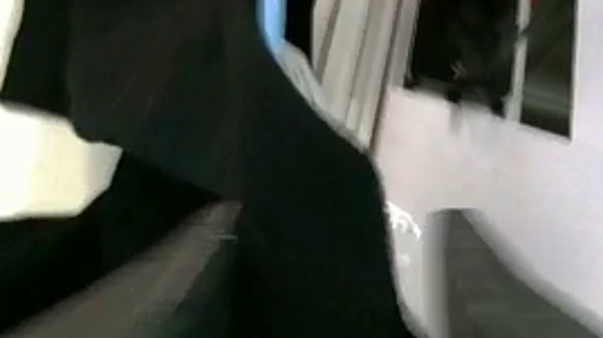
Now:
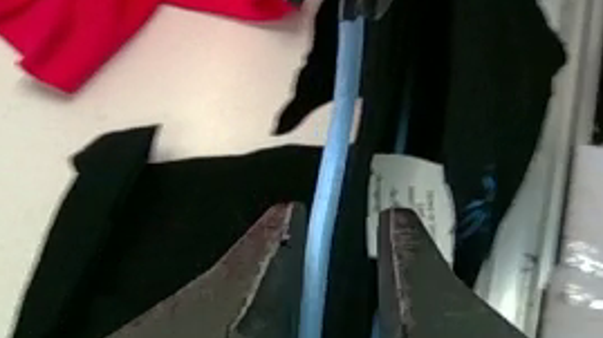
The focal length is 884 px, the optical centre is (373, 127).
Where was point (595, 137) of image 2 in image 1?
[408, 82]
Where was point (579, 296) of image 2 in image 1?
hidden
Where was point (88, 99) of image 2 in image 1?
out of view
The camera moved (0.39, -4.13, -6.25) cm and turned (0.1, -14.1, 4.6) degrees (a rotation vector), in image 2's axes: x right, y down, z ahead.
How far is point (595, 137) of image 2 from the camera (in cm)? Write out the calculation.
Match in image 1: (408, 82)
Lens distortion: small
With the camera's turn undone = (408, 82) rotated by (-0.1, 14.1, -4.6) degrees = (628, 70)
Shift in y = 70 - 137 = -67 px
Pixels from centre = 70 - 127 = -57 px
Depth = (focal length * move down - pixels from centre * move ahead) / shift = (884 * (-4.13) - (-57) * (-6.25)) / (-67) = (-3650.92 - 356.25) / (-67) = -4007.17 / (-67) = 59.8 cm
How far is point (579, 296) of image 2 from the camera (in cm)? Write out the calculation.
Match in image 1: hidden, so can't triangulate
Estimated depth: about 54.7 cm
